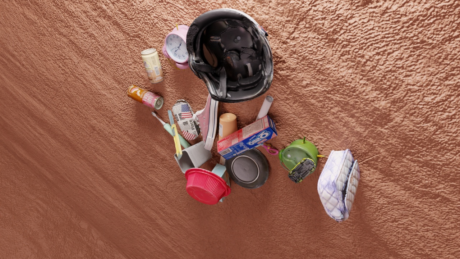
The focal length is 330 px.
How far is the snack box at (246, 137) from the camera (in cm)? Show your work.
Endpoints: (218, 153), (274, 123)
Physical size ≈ 21.1 cm
Size in the image = √((274 − 218)² + (153 − 123)²) = 64 px
Depth = focal length × physical size / size in the image = 330 × 21.1 / 64 = 108.8 cm
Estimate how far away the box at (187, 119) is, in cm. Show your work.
Endpoints: (177, 100), (195, 139)
Physical size ≈ 16.3 cm
Size in the image = √((195 − 177)² + (139 − 100)²) = 43 px
Depth = focal length × physical size / size in the image = 330 × 16.3 / 43 = 125.1 cm
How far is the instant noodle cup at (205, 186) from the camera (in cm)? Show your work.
Endpoints: (185, 171), (228, 194)
Physical size ≈ 18.9 cm
Size in the image = √((228 − 185)² + (194 − 171)²) = 49 px
Depth = focal length × physical size / size in the image = 330 × 18.9 / 49 = 127.3 cm
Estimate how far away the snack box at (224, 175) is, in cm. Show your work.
Endpoints: (216, 164), (225, 197)
Physical size ≈ 14.1 cm
Size in the image = √((225 − 216)² + (197 − 164)²) = 34 px
Depth = focal length × physical size / size in the image = 330 × 14.1 / 34 = 136.9 cm
